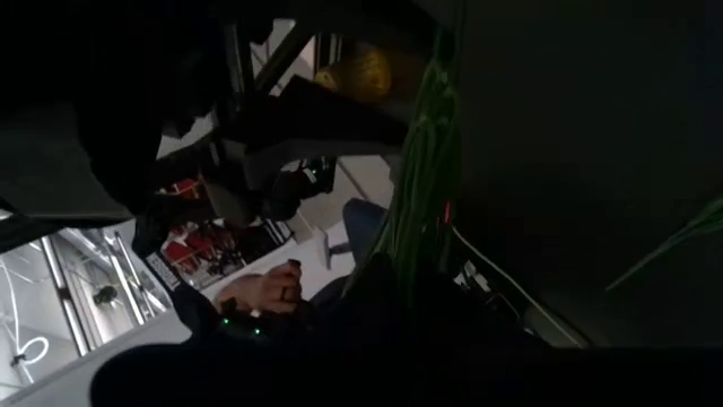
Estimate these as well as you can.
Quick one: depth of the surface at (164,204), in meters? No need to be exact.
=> roughly 0.55 meters
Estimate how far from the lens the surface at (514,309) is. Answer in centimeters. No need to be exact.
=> roughly 51 centimeters
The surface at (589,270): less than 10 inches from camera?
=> no
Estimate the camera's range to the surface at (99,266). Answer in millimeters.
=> roughly 3635 millimeters
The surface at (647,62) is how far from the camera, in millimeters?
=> roughly 262 millimeters
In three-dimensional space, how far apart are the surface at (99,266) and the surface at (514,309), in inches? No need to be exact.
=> roughly 168 inches
